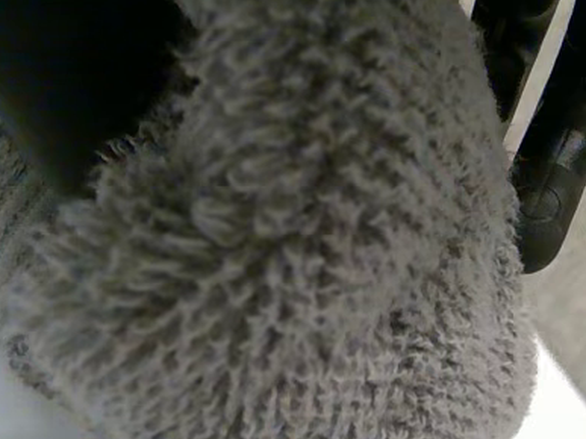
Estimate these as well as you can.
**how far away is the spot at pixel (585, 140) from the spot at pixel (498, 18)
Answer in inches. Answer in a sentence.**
I get 1.3 inches.

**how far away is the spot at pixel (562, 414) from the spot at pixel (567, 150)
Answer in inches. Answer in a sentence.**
I get 15.4 inches.

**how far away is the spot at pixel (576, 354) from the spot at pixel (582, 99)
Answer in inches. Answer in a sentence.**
I get 19.0 inches.

